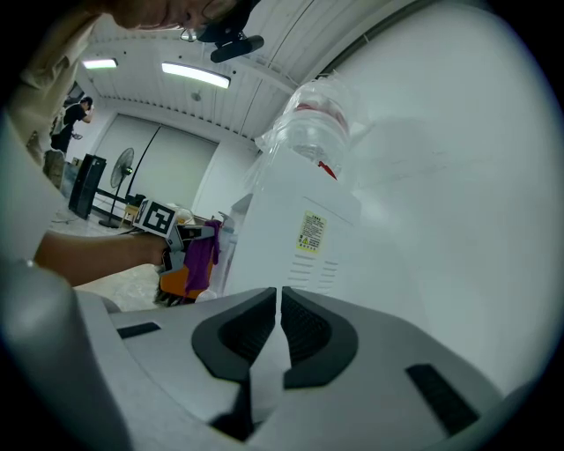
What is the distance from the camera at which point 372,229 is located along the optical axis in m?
0.37

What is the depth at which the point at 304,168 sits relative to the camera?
0.23 m

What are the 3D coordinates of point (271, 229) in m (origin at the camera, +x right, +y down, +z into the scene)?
(-0.017, 0.009, 0.203)

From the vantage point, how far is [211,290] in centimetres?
38.1

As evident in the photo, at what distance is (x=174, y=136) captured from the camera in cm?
244.5

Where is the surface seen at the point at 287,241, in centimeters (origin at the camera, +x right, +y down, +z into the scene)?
(0.8, 3.0, 21.7)

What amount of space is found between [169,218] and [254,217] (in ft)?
0.65

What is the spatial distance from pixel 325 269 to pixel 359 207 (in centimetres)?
19.0

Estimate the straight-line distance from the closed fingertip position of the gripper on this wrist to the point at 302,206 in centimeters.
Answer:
15.4

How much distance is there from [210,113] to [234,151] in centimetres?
108.7

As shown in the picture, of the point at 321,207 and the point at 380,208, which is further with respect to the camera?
the point at 380,208

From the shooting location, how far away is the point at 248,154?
3.14m

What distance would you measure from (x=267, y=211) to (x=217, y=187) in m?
3.12

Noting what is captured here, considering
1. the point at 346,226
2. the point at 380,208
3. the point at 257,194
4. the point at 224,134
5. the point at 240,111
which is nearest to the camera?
the point at 257,194

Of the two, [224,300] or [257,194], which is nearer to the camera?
[224,300]

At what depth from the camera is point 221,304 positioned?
0.08 meters

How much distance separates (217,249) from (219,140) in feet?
11.57

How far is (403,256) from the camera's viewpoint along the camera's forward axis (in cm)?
26.7

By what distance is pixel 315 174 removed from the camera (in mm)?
244

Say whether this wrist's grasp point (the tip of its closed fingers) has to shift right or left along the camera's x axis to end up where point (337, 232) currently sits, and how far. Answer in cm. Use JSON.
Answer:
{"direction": "right", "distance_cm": 12.8}

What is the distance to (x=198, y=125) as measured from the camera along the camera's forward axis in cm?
251.7

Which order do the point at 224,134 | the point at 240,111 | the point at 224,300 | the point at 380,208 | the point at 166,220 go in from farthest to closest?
the point at 224,134
the point at 240,111
the point at 380,208
the point at 166,220
the point at 224,300

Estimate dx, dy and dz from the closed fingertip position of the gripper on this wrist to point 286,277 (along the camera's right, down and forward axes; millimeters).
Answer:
(14, 38, 112)

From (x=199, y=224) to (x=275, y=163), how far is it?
3073 millimetres

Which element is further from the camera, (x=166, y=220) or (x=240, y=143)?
(x=240, y=143)

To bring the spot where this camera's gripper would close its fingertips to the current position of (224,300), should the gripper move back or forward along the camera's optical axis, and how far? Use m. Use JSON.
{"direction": "back", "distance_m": 0.026}

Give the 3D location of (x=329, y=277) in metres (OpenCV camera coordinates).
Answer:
(0.102, 0.119, 0.275)
